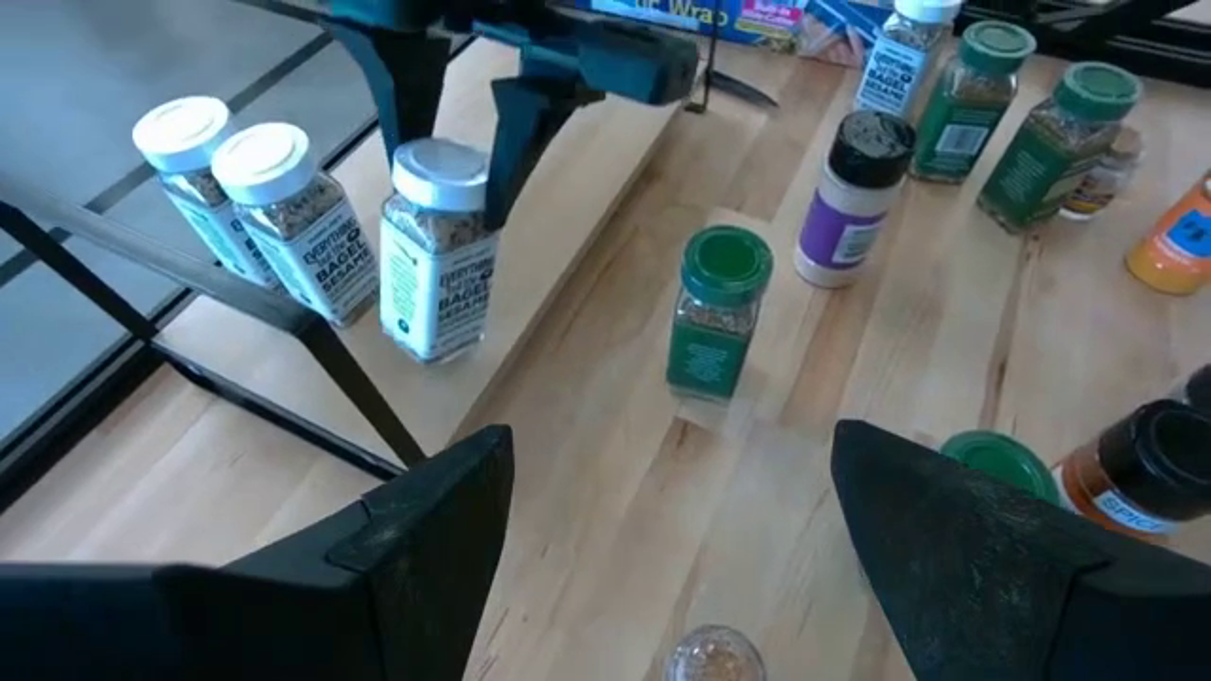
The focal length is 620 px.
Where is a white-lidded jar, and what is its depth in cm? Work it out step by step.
Position in the image: (296, 216)
Edges: (242, 131), (361, 311)
Span in pixels = √((361 − 242)² + (311 − 131)²) = 216 px
Physical span ≈ 10.9 cm
Depth = focal length × physical span / span in pixels = 620 × 10.9 / 216 = 31.3 cm
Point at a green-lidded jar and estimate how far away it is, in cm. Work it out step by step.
Position in the image: (725, 258)
Edges: (675, 303), (755, 319)
Span in pixels = √((755 − 675)² + (319 − 303)²) = 82 px
Physical span ≈ 4.1 cm
Depth = focal length × physical span / span in pixels = 620 × 4.1 / 82 = 31.0 cm
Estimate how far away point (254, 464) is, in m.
0.359
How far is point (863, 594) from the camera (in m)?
0.312
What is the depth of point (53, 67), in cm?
206.9
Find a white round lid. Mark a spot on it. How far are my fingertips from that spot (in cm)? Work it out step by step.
Where the fingertips would meet: at (666, 453), depth ≈ 11.0 cm
White round lid: at (178, 133), depth ≈ 29.6 cm
Ahead = object depth − fingertip depth = 29.6 − 11.0 = 18.6 cm
Right of the fingertips ≈ -22.0 cm
Down from the fingertips ≈ -12.3 cm
Straight-line distance = √(ahead² + right² + down²) = √(18.6² + (-22.0)² + (-12.3)²) = 31.3 cm
